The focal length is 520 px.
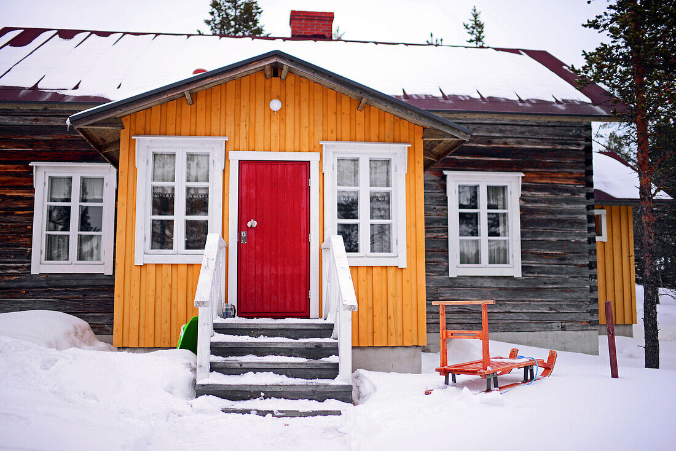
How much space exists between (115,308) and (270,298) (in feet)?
6.54

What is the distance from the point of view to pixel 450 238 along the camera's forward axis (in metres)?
9.67

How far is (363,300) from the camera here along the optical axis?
712 centimetres

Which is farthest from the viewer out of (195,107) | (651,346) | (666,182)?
(666,182)

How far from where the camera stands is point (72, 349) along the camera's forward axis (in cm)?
555

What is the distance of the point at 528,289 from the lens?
984cm

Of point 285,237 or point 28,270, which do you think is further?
point 28,270

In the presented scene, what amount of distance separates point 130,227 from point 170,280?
878 millimetres

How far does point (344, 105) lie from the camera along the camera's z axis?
24.5ft

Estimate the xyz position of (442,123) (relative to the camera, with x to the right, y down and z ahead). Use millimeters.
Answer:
(1409, -1368, 7031)

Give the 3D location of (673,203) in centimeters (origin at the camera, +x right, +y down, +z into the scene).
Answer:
(866, -58, 1351)

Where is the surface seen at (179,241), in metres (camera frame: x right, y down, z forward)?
(-2.13, 0.22, 7.03)

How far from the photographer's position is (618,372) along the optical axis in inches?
262

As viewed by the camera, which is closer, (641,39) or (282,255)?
(282,255)

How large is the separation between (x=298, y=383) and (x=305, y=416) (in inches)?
16.8

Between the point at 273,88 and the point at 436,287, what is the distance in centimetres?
467

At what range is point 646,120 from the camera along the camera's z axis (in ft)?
29.2

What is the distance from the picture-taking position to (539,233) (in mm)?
9945

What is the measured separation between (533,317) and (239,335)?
6.06 meters

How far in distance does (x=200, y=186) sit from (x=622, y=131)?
93.8ft

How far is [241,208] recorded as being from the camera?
7.19 meters

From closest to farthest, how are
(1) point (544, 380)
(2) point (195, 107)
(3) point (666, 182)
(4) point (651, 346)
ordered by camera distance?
(1) point (544, 380)
(2) point (195, 107)
(4) point (651, 346)
(3) point (666, 182)
